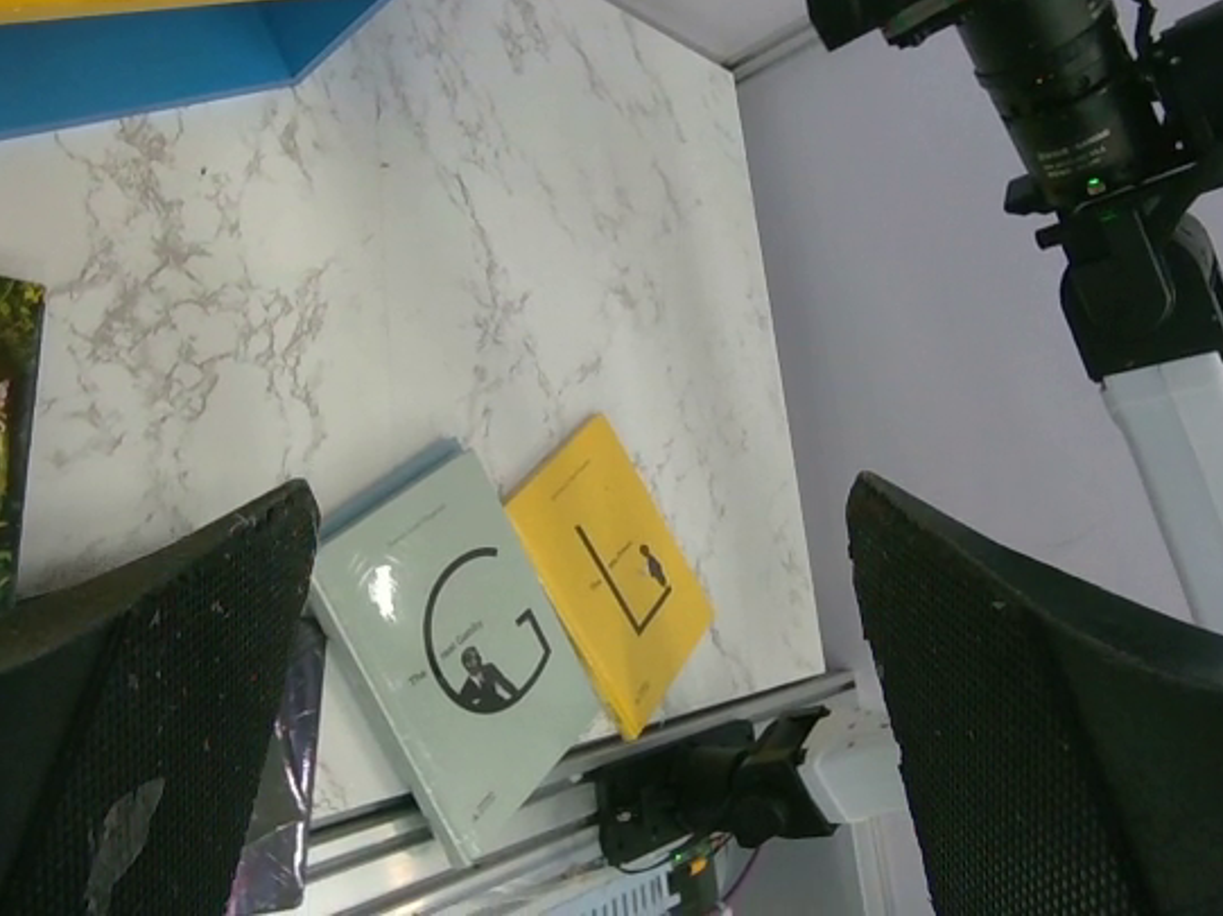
Held up as a printed transparency and seen from its reverse side, which side of the yellow book seen at <631, 605> would the pale blue book seen at <430, 605> be on, right or left?
Answer: Right.
To push the pale blue book seen at <430, 605> closer to the yellow book seen at <631, 605>, which way in the camera image should the gripper shove it, left or right?
Answer: Right.
